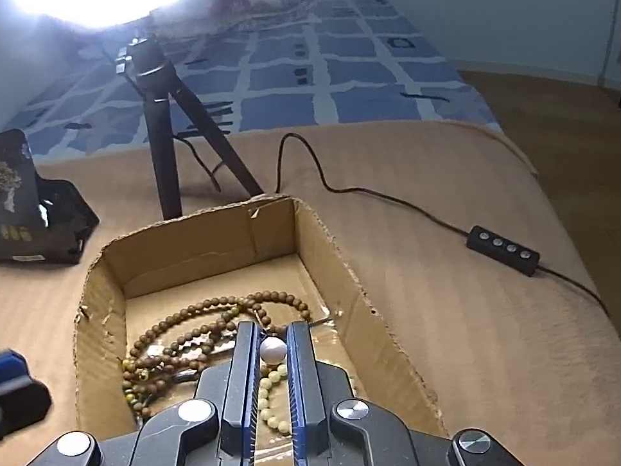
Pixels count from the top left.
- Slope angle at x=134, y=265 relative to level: 87°
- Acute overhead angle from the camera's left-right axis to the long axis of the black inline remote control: 38°
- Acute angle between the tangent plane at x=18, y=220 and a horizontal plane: 70°
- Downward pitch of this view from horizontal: 43°
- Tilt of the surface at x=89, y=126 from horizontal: 0°
